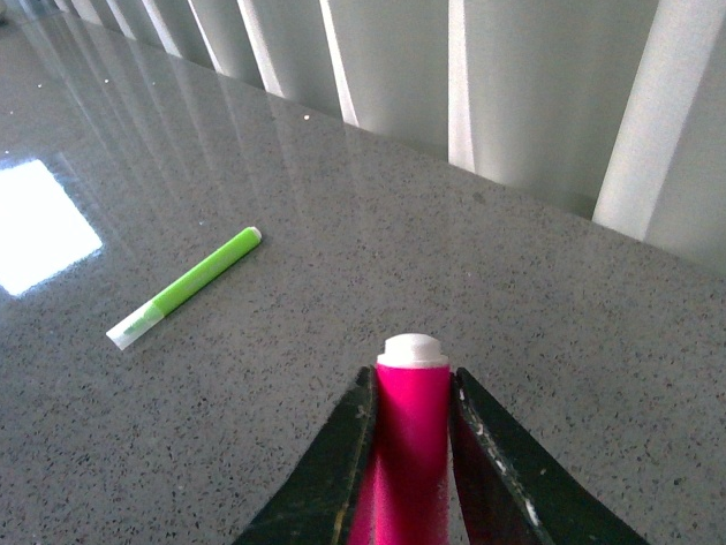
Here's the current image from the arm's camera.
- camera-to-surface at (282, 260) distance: 36 centimeters
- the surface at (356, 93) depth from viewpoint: 46 centimeters
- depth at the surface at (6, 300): 38 centimeters
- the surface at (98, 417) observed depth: 28 centimeters
